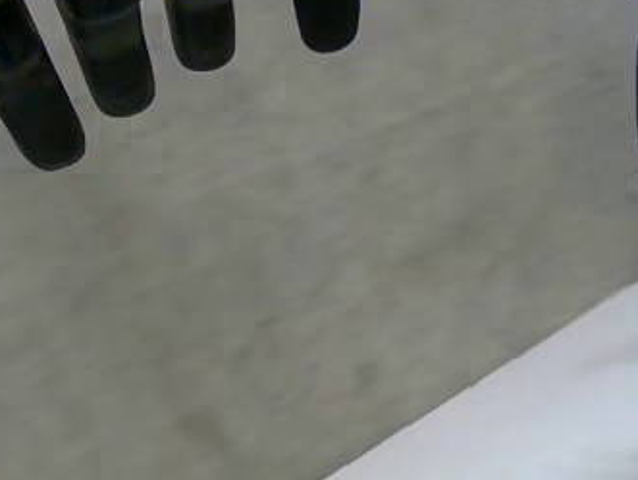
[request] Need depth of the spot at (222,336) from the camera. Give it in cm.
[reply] 72.7 centimetres
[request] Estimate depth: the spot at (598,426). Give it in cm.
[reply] 56.9 centimetres
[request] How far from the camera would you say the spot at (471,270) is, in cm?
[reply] 87.2 centimetres
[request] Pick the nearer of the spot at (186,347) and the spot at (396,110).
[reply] The spot at (186,347)
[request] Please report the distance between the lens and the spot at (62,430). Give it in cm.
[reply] 64.8 centimetres
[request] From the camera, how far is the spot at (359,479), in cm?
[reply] 69.7 centimetres
